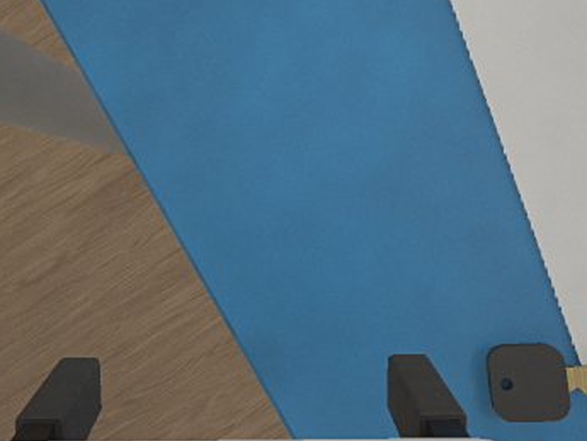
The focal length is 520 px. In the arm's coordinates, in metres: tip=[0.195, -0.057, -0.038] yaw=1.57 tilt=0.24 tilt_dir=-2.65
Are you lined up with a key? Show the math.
Key: at (548, 382)
Going straight down, the gripper lands at: (261, 342)
Offset right in the image ~ 0.092 m
Offset up in the image ~ -0.009 m
Image right, in the arm's axes = (cos(yaw), sin(yaw)) = (cos(1.57), sin(1.57)) = (0.001, 1.000)
Image up, in the arm's axes = (-sin(yaw), cos(yaw)) = (-1.000, 0.001)
Move = offset right * image right + offset up * image up = 0.092 * (0.001, 1.000) + (-0.009) * (-1.000, 0.001) = (0.009, 0.092) m
New position = tip + move = (0.195, -0.057) + (0.009, 0.092) = (0.204, 0.035) m
Distance to move = sqrt(0.009**2 + 0.092**2) = 0.092 m
Lined up (within 0.02 m)? 0.092 >= 0.02, so no
